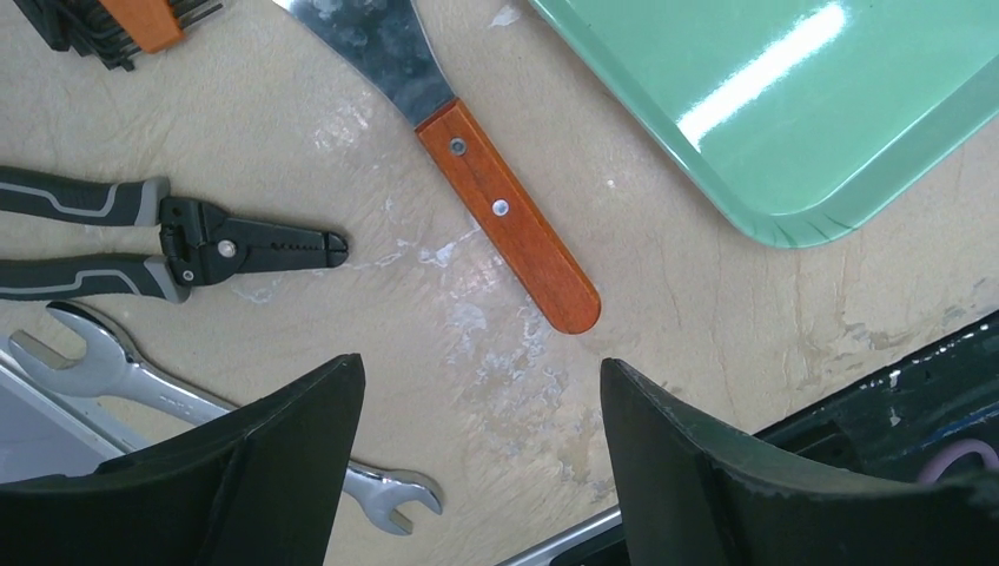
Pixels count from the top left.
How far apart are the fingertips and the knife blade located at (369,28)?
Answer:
~5.5 inches
